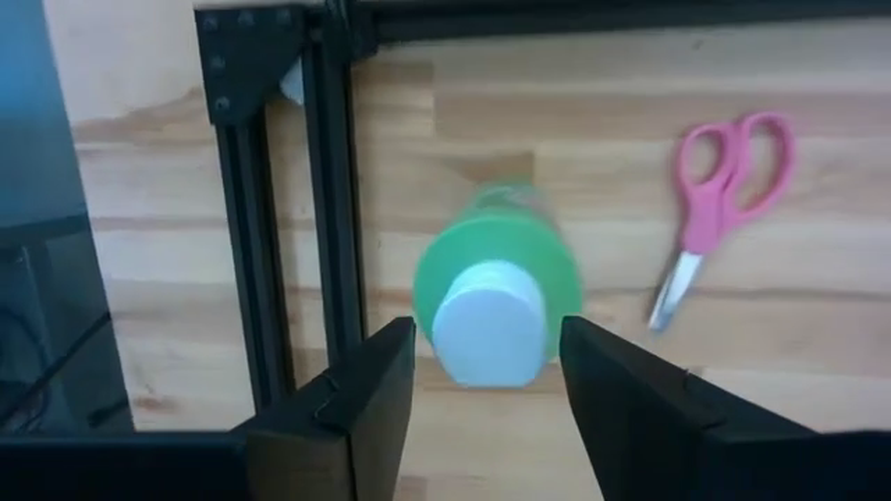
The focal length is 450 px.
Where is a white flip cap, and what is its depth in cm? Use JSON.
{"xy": [490, 320], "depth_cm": 10.6}
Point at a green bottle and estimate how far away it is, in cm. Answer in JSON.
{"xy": [496, 277], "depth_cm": 11.1}
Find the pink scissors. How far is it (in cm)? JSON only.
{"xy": [716, 216], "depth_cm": 23.9}
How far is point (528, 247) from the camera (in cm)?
12.9
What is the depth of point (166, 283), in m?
0.305
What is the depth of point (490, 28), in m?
0.230
